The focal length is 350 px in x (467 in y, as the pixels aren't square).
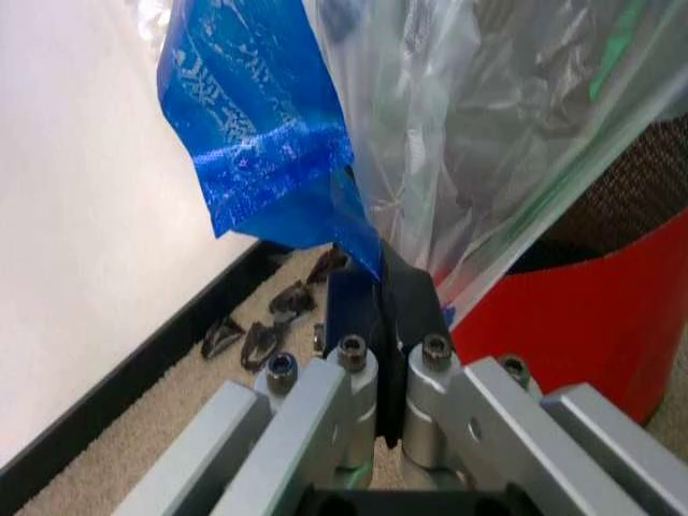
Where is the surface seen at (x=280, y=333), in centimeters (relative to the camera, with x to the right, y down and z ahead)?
(-8.3, 7.3, 46.7)

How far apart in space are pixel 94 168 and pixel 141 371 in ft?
0.69

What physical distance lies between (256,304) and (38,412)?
28.2 cm

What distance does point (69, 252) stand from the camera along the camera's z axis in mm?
405

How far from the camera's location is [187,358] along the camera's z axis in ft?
1.66

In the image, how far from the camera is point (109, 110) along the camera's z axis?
0.39 metres

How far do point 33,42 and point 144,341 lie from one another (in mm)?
281

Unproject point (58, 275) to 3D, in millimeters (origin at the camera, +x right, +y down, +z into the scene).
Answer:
(-333, 13, 405)

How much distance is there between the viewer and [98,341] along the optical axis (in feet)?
1.46

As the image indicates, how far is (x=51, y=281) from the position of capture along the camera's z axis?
0.40 metres

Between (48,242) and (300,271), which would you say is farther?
(300,271)

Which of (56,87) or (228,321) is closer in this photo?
(56,87)

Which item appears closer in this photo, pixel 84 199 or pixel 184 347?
pixel 84 199

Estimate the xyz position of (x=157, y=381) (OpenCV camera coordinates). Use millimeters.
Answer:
(-265, 129, 496)

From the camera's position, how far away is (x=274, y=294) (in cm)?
52.8

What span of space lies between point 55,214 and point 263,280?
26.3 centimetres

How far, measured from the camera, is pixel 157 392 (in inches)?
19.16

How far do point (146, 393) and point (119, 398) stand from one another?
1.28 inches

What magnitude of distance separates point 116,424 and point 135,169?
26.5 cm

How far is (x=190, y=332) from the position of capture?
50.6cm

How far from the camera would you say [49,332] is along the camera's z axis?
1.362ft
